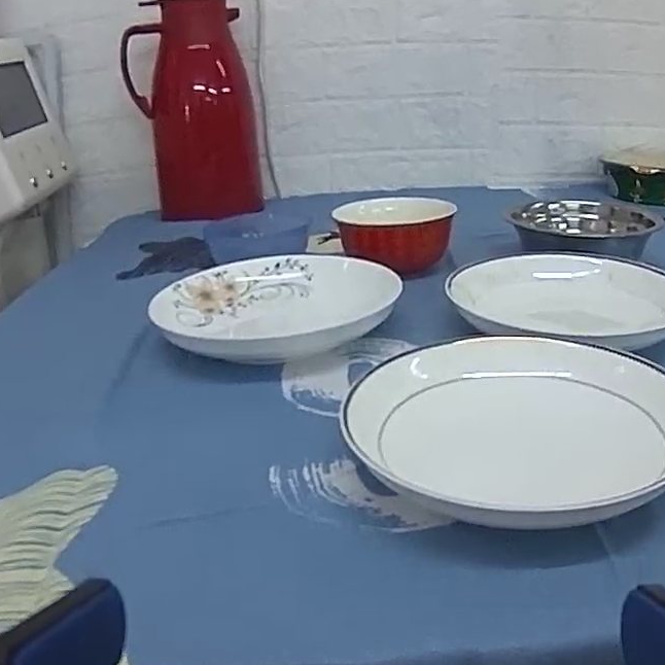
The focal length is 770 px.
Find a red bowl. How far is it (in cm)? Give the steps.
Pixel: (394, 231)
Edges: (340, 236), (449, 236)
Size in the image = 449 − 340 = 109 px
Real size ≈ 9.3 cm
Depth = focal length × real size ÷ size in the image = 770 × 9.3 ÷ 109 = 65.7 cm
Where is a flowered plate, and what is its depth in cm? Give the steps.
Pixel: (268, 310)
Edges: (152, 322), (397, 297)
Size in the image = √((397 − 152)² + (322 − 297)²) = 246 px
Real size ≈ 17.7 cm
Depth = focal length × real size ÷ size in the image = 770 × 17.7 ÷ 246 = 55.4 cm
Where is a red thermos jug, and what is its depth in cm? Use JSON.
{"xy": [200, 110], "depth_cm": 89.9}
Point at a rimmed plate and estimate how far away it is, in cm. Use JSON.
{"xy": [491, 430], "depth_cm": 39.8}
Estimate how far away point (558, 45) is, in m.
0.992
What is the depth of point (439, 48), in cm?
98.8
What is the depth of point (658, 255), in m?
0.719
